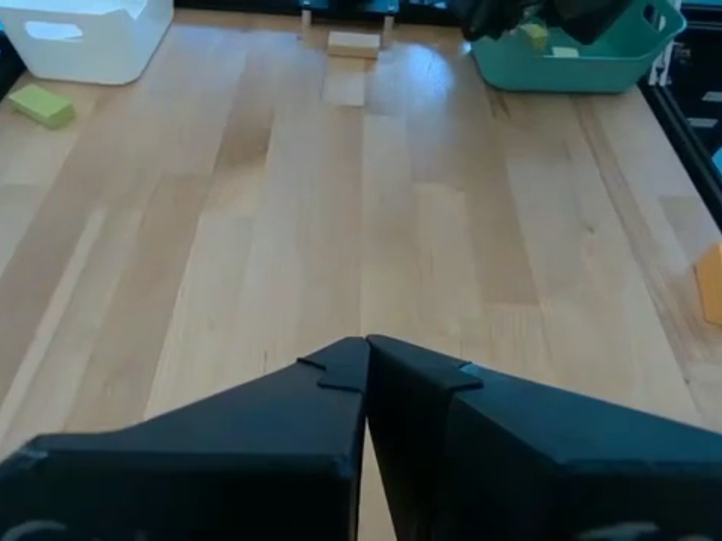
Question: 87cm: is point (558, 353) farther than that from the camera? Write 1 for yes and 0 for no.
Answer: 0

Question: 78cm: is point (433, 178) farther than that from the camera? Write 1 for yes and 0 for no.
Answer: 0

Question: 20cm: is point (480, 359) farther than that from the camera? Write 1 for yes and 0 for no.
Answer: 1

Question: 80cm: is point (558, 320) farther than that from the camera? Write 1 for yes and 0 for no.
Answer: 0

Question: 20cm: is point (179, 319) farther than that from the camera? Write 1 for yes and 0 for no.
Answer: 1

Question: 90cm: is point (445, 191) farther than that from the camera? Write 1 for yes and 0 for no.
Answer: 0

